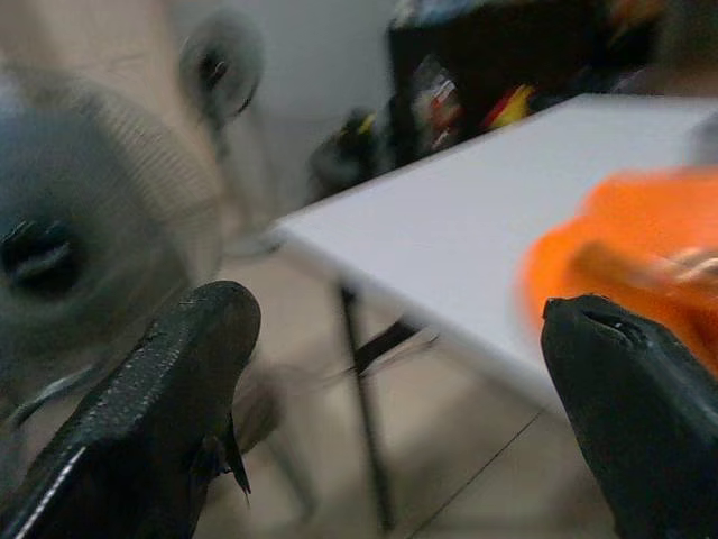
- Of the two, the point at (x=610, y=272) and the point at (x=104, y=176), which one is farther back?
= point at (x=104, y=176)
- Which is further into the scene, the point at (x=74, y=201) or the point at (x=489, y=307)?
= point at (x=74, y=201)
- At what distance from the camera does the point at (x=636, y=418) appear? Measure in m. A rough figure will do. Number only.
= 0.07
